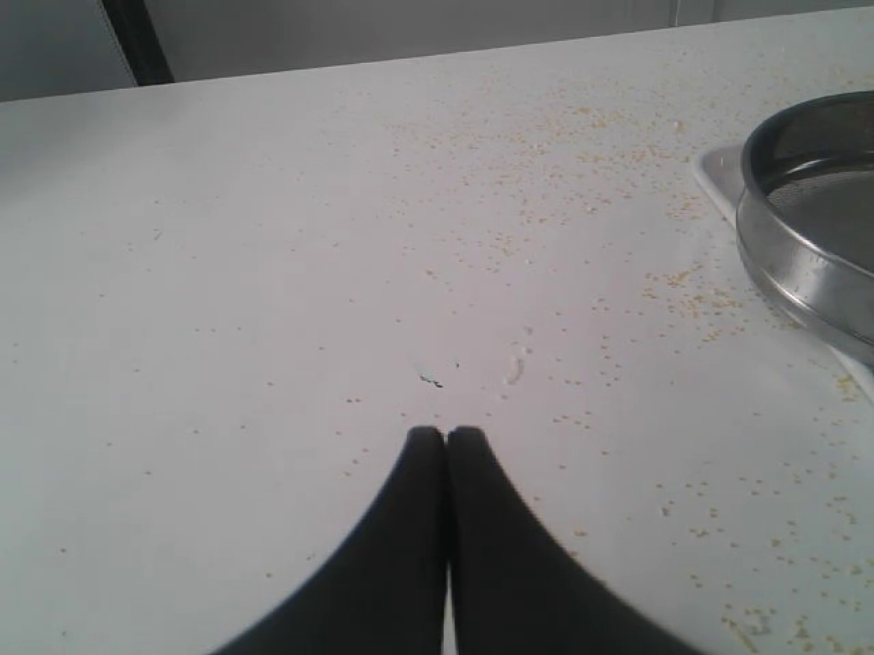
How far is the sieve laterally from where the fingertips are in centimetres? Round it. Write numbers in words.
right: twenty-two centimetres
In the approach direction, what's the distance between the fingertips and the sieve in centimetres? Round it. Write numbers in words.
thirty centimetres
